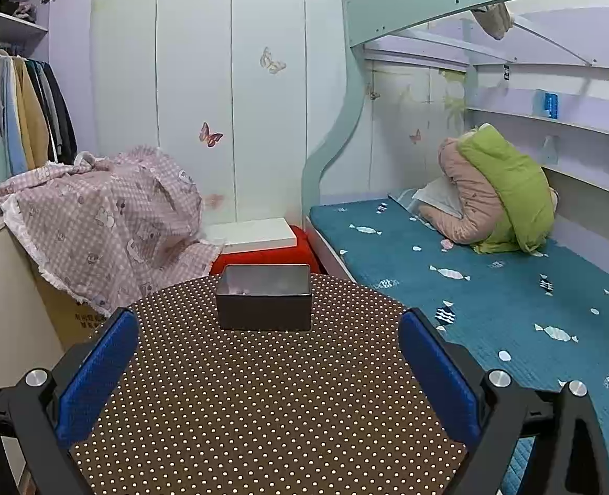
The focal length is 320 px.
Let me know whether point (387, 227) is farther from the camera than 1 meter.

yes

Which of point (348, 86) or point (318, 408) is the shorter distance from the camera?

point (318, 408)

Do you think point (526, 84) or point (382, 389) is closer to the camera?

point (382, 389)

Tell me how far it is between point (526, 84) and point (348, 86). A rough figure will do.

1.1 meters

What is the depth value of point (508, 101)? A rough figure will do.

1.5 meters

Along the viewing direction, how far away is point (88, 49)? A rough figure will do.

1.1 meters

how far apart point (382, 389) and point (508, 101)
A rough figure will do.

1.9 meters

